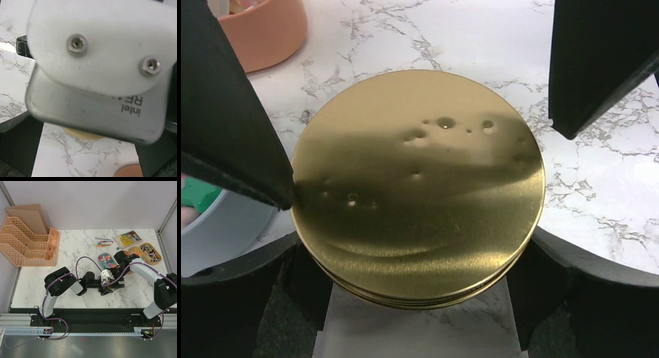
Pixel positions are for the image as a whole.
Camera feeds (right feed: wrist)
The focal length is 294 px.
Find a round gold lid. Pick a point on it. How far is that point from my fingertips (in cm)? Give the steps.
Where the fingertips would meet: pixel (421, 216), depth ~ 14.9 cm
Round gold lid: pixel (418, 187), depth ~ 8.9 cm
Forward = object depth - fingertip depth = 8.9 - 14.9 = -6.0 cm
Right of the fingertips ~ 0.0 cm
Down from the fingertips ~ -1.6 cm
Straight-line distance = sqrt(forward**2 + right**2 + down**2) = sqrt((-6.0)**2 + 0.0**2 + (-1.6)**2) = 6.2 cm
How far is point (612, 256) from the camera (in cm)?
14.4
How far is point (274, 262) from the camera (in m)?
0.08
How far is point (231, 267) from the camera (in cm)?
7.8
